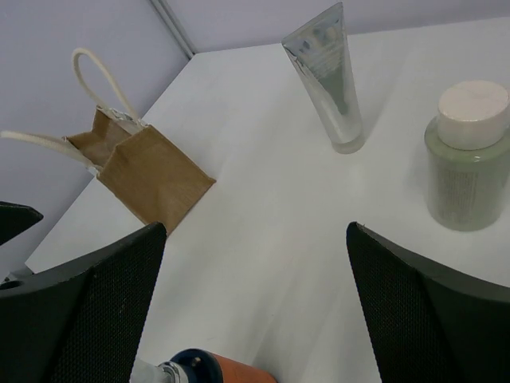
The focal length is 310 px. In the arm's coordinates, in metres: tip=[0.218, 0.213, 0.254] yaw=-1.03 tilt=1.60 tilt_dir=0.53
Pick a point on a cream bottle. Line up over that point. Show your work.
Cream bottle: pixel (470, 159)
Spot straight below the gripper: (361, 347)
Error right in the picture ≈ 0.132 m
Error up in the picture ≈ 0.098 m
Picture right, in the arm's axes = (cos(yaw), sin(yaw)) = (cos(-1.03), sin(-1.03)) = (0.515, -0.857)
Picture up, in the arm's axes = (-sin(yaw), cos(yaw)) = (0.857, 0.515)
Move = error right × picture right + error up × picture up = 0.132 × (0.515, -0.857) + 0.098 × (0.857, 0.515) = (0.152, -0.063) m
Goal = tip + move = (0.218, 0.213) + (0.152, -0.063) = (0.370, 0.150) m
Distance to move = √(0.152² + (-0.063)²) = 0.165 m
Already lined up (within 0.02 m)? 0.165 ≥ 0.02, so no
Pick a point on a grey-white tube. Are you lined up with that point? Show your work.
Grey-white tube: pixel (327, 76)
Spot straight below the gripper: (361, 347)
Error right in the picture ≈ 0.045 m (measured parallel to the ground, though from here the point appears left of the landing spot)
Error up in the picture ≈ 0.257 m
Picture right, in the arm's axes = (cos(yaw), sin(yaw)) = (cos(-1.03), sin(-1.03)) = (0.515, -0.857)
Picture up, in the arm's axes = (-sin(yaw), cos(yaw)) = (0.857, 0.515)
Move = error right × picture right + error up × picture up = 0.045 × (0.515, -0.857) + 0.257 × (0.857, 0.515) = (0.243, 0.094) m
Goal = tip + move = (0.218, 0.213) + (0.243, 0.094) = (0.461, 0.307) m
Distance to move = √(0.243² + 0.094²) = 0.261 m
Lined up (within 0.02 m)? 0.261 ≥ 0.02, so no
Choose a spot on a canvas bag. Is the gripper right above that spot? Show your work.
Canvas bag: pixel (147, 167)
Spot straight below the gripper: (361, 347)
Error right in the picture ≈ -0.238 m
Error up in the picture ≈ 0.245 m
Picture right, in the arm's axes = (cos(yaw), sin(yaw)) = (cos(-1.03), sin(-1.03)) = (0.515, -0.857)
Picture up, in the arm's axes = (-sin(yaw), cos(yaw)) = (0.857, 0.515)
Move = error right × picture right + error up × picture up = -0.238 × (0.515, -0.857) + 0.245 × (0.857, 0.515) = (0.087, 0.330) m
Goal = tip + move = (0.218, 0.213) + (0.087, 0.330) = (0.305, 0.543) m
Distance to move = √(0.087² + 0.330²) = 0.341 m
Lined up (within 0.02 m)? 0.341 ≥ 0.02, so no
